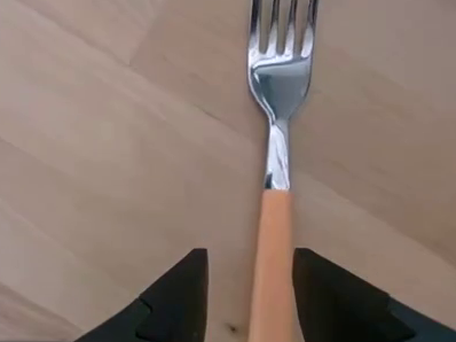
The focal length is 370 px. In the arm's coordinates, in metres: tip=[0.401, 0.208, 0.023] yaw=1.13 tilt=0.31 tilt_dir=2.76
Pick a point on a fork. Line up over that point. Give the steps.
Fork: pixel (273, 256)
Spot straight below the gripper: (248, 241)
Gap right in the picture ≈ 0.008 m
Gap up in the picture ≈ -0.004 m
Picture right, in the arm's axes = (cos(yaw), sin(yaw)) = (cos(1.13), sin(1.13)) = (0.427, 0.904)
Picture up, in the arm's axes = (-sin(yaw), cos(yaw)) = (-0.904, 0.427)
Move = gap right × picture right + gap up × picture up = 0.008 × (0.427, 0.904) + (-0.004) × (-0.904, 0.427) = (0.007, 0.006) m
New position = tip + move = (0.401, 0.208) + (0.007, 0.006) = (0.408, 0.214) m
Distance to move = √(0.007² + 0.006²) = 0.009 m
Lined up to begin with (within 0.02 m)? 0.009 < 0.02, so yes
